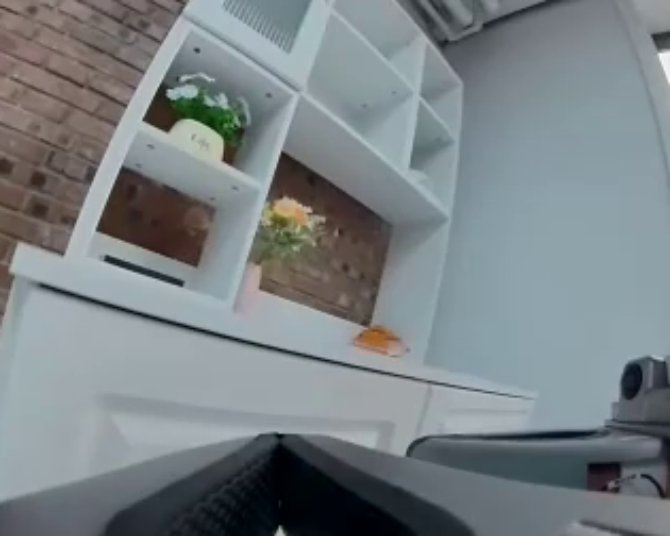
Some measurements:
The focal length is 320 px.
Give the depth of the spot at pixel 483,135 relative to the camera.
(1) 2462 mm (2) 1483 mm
(2)

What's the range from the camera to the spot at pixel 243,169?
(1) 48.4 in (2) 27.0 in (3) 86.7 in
(2)

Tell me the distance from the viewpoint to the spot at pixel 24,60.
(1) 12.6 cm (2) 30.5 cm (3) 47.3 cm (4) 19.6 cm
(3)

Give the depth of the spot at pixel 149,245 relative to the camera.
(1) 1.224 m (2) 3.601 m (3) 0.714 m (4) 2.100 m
(3)

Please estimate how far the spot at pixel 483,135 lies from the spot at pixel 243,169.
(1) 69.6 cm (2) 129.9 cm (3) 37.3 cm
(2)

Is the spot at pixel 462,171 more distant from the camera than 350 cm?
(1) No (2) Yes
(1)

